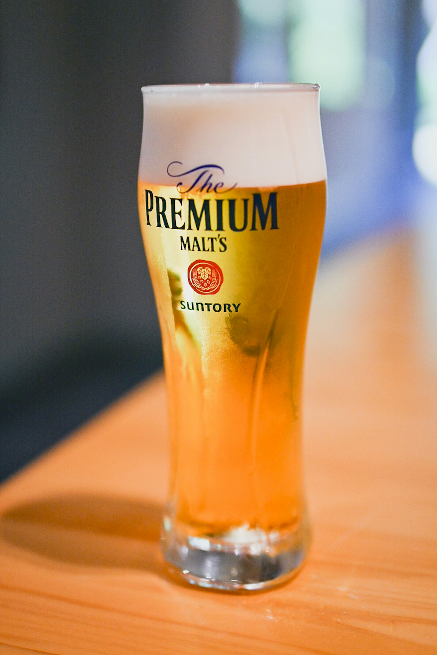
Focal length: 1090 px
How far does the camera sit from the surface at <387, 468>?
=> Approximately 19.2 inches
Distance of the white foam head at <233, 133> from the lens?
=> Approximately 14.8 inches
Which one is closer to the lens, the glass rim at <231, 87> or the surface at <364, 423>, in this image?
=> The glass rim at <231, 87>
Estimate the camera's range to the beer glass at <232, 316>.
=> Approximately 15.3 inches
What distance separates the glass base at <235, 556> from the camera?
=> Approximately 16.1 inches
